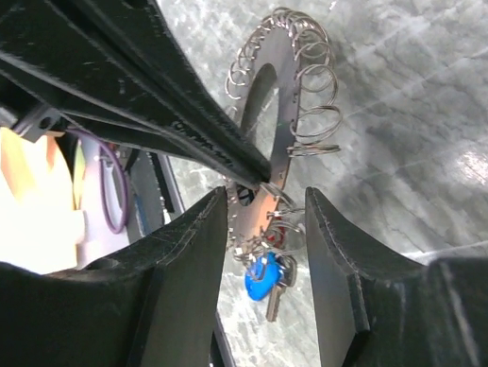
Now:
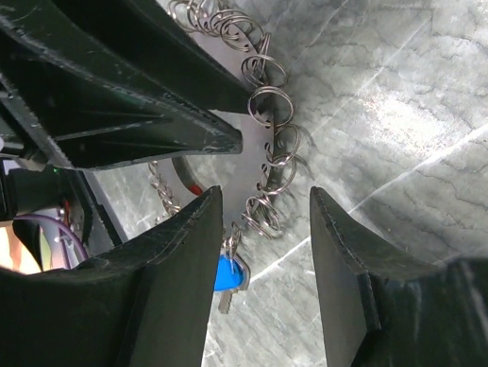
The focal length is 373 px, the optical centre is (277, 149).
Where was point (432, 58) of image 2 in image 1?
out of view
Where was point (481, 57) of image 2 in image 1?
out of view
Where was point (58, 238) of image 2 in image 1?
[97, 157]
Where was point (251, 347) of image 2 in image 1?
[294, 331]
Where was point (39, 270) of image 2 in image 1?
[70, 180]
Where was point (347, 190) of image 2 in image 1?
[469, 224]
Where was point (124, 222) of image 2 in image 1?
[175, 165]
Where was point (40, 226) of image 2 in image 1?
[79, 139]
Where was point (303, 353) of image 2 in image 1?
hidden
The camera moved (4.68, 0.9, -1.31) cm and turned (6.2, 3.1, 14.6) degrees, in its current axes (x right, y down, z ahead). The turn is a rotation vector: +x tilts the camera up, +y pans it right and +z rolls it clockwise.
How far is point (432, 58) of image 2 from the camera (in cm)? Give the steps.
In image 1: out of view, so can't triangulate
Depth by eye ≈ 13.2 cm
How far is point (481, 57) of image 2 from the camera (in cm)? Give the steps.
In image 1: out of view, so can't triangulate
Depth by eye ≈ 12.0 cm
